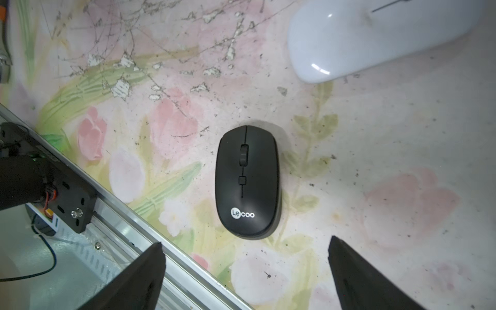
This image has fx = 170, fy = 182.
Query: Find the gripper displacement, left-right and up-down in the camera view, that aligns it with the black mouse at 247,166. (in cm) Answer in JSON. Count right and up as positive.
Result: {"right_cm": 0.0, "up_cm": 1.2}
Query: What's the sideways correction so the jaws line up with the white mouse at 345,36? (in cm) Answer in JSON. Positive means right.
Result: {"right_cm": 6.3}
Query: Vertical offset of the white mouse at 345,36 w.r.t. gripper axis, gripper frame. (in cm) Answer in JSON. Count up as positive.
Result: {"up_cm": 10.0}
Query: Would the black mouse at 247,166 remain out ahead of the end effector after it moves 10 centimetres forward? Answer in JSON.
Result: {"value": false}
